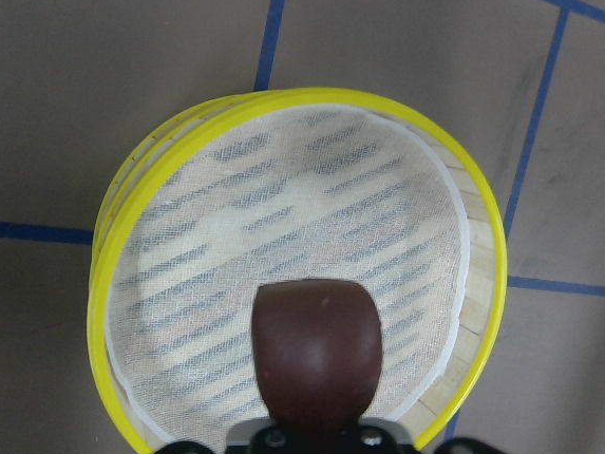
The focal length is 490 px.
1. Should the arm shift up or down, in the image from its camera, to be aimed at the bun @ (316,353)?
Aiming the end effector at the bun @ (316,353) requires, in the camera image, a move up.
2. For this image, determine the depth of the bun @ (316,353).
The camera sees the bun @ (316,353) at a depth of 12.7 cm.
